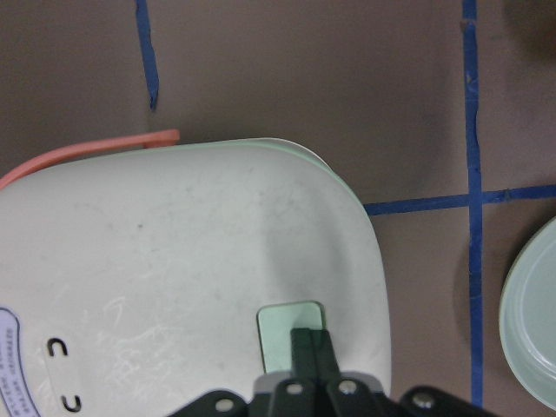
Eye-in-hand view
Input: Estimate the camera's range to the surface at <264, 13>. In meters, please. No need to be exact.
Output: 0.30 m
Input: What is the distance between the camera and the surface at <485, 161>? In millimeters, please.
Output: 316 mm
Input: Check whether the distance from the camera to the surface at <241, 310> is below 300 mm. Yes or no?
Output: Yes
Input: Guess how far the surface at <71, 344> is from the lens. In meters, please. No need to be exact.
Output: 0.16 m
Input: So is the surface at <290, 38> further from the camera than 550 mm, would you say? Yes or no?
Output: No
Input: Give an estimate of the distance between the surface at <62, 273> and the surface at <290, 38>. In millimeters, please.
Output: 234 mm
